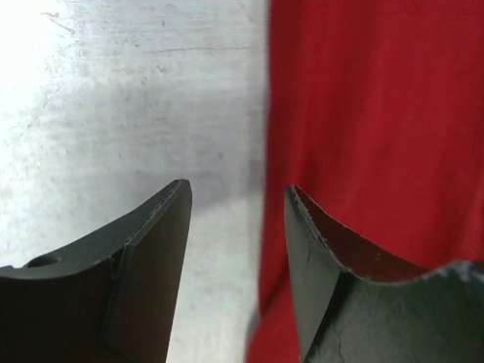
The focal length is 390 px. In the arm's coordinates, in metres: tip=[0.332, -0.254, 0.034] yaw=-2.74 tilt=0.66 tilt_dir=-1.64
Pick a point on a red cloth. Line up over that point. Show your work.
Red cloth: pixel (417, 20)
Where the gripper would land: (222, 174)
Offset right in the image ~ 0.087 m
Offset up in the image ~ 0.065 m
Image right, in the arm's axes = (cos(yaw), sin(yaw)) = (cos(-2.74), sin(-2.74)) = (-0.920, -0.391)
Image up, in the arm's axes = (-sin(yaw), cos(yaw)) = (0.391, -0.920)
Move = offset right * image right + offset up * image up = 0.087 * (-0.920, -0.391) + 0.065 * (0.391, -0.920) = (-0.055, -0.094) m
Goal = tip + move = (0.332, -0.254) + (-0.055, -0.094) = (0.277, -0.348) m
Distance to move = sqrt((-0.055)**2 + (-0.094)**2) = 0.109 m
Lined up before the move (within 0.02 m)? 0.109 >= 0.02, so no
